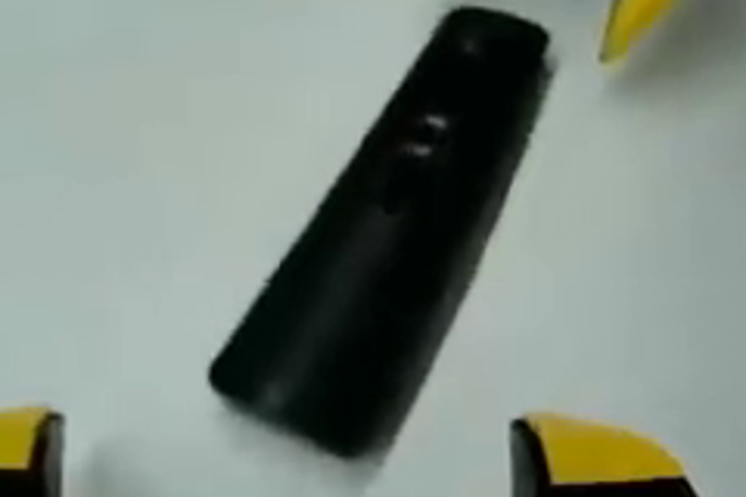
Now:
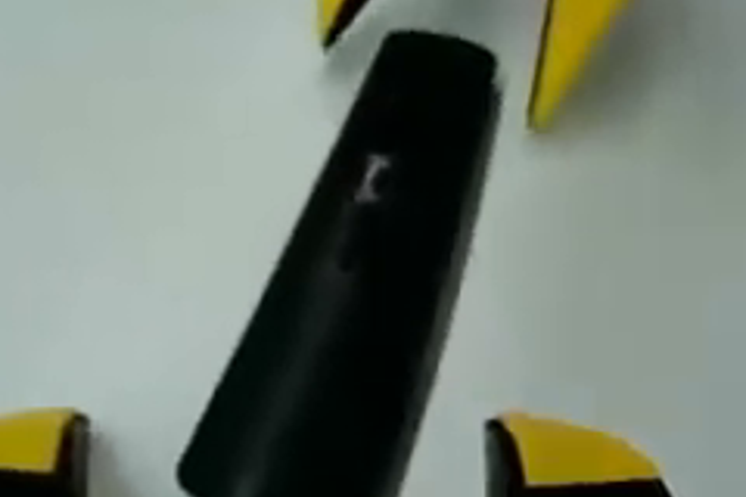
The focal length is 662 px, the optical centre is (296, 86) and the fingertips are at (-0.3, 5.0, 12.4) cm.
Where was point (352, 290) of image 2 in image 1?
[390, 229]
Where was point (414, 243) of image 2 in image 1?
[451, 197]
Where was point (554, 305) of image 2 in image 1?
[589, 261]
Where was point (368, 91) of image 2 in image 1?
[427, 57]
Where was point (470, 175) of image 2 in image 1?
[519, 135]
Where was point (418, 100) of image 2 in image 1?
[472, 69]
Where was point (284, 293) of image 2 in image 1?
[327, 228]
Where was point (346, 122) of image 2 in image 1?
[403, 84]
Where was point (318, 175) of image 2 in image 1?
[371, 128]
